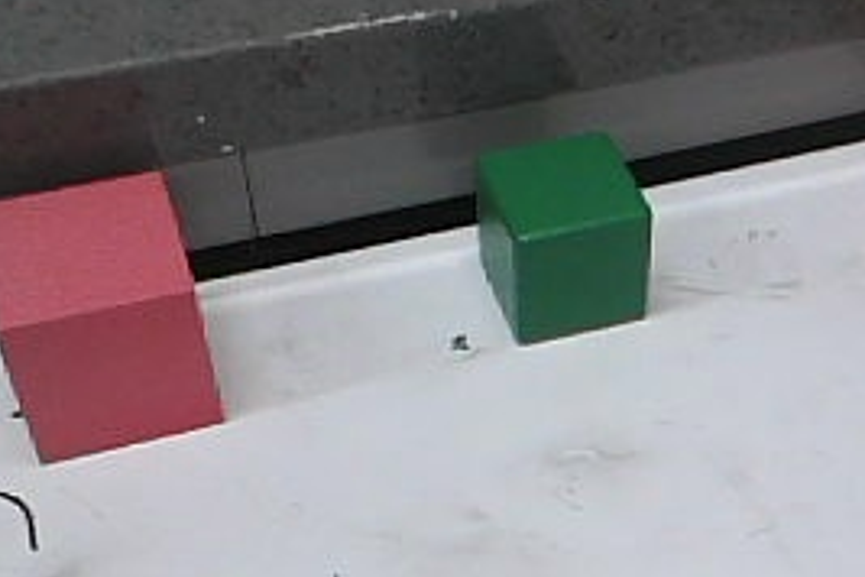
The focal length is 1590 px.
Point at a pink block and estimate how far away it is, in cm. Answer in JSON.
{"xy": [85, 277], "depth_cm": 48.2}
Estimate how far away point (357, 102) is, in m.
0.54
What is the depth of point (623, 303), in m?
0.56
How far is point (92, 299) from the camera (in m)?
0.48
